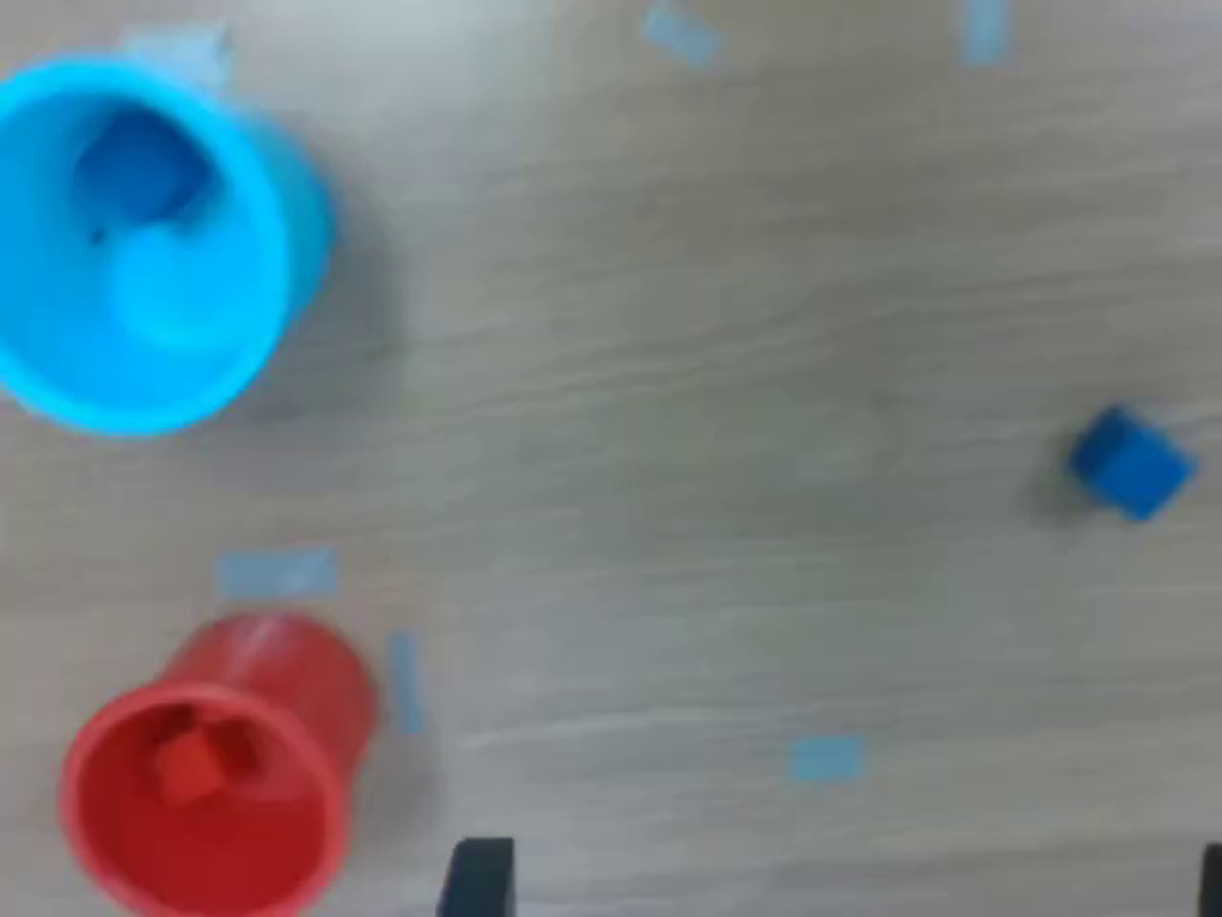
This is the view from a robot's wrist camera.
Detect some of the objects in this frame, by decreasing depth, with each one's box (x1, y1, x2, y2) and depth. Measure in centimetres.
blue tape piece: [388, 630, 426, 736]; 45.4 cm
blue tape piece: [790, 736, 865, 783]; 45.4 cm
blue tape piece: [216, 548, 338, 602]; 43.5 cm
red cup: [59, 613, 378, 917]; 42.7 cm
blue cup: [0, 59, 334, 436]; 38.9 cm
blue cube: [1069, 405, 1197, 522]; 38.3 cm
blue tape piece: [122, 23, 233, 92]; 37.4 cm
blue cube: [76, 111, 212, 225]; 36.2 cm

